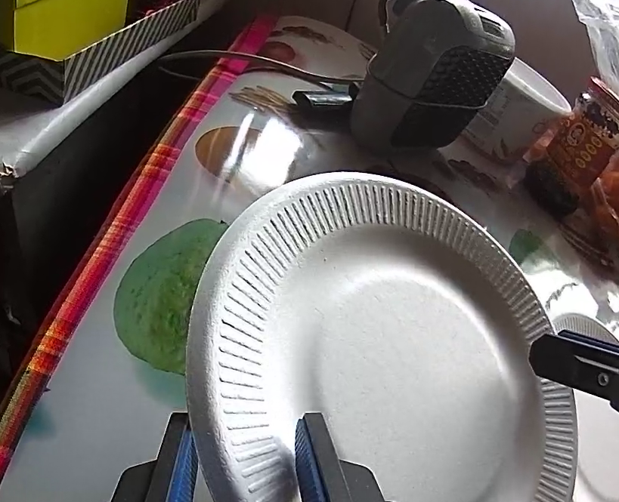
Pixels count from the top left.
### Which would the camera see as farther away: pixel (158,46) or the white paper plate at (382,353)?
pixel (158,46)

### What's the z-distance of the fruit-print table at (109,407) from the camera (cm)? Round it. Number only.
16

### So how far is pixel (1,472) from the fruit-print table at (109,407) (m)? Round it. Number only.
0.05

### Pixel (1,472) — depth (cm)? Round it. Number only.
13

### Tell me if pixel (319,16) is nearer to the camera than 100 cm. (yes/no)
yes

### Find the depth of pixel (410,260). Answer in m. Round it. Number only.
0.19

